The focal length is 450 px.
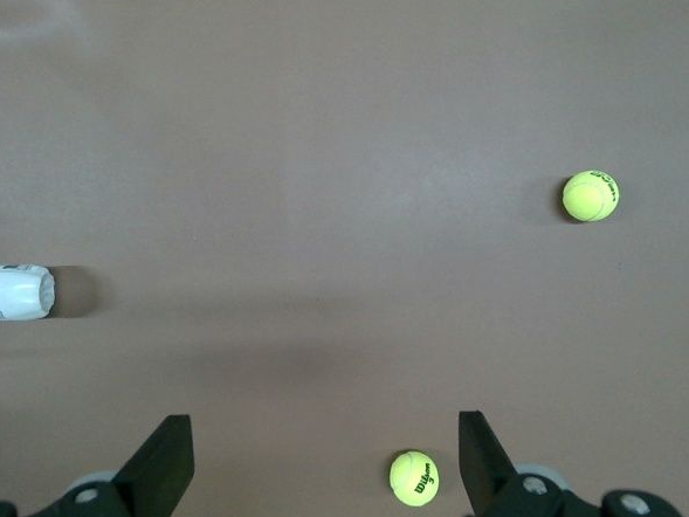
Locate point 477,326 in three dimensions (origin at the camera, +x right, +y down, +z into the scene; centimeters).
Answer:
(19.1, 9.8, 64.2)

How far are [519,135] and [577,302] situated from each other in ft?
0.819

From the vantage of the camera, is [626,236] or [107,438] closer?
[626,236]

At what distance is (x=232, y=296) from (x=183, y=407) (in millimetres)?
184

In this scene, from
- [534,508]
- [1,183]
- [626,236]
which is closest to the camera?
[534,508]

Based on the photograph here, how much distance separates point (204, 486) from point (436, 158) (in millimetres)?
591

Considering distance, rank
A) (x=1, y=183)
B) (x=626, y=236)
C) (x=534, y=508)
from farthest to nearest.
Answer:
(x=1, y=183) > (x=626, y=236) > (x=534, y=508)

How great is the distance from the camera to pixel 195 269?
657mm

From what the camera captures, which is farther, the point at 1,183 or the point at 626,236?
the point at 1,183

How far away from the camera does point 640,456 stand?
0.645 meters

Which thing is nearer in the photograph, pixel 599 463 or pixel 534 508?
pixel 534 508

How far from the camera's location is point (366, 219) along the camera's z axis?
63.8cm

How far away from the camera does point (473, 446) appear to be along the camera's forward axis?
0.129 m

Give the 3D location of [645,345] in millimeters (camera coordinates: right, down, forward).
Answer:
(430, 125, 632)

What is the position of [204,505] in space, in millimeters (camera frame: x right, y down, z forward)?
(-211, 373, 685)

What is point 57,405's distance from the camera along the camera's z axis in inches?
26.96

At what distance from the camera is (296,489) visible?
0.676 meters

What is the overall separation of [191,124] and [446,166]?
0.363 m

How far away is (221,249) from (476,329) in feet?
1.253

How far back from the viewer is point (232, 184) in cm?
64.4

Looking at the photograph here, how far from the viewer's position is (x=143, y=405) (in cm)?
67.8

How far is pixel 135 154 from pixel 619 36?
0.692 m

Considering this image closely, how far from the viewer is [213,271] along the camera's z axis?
0.656 metres
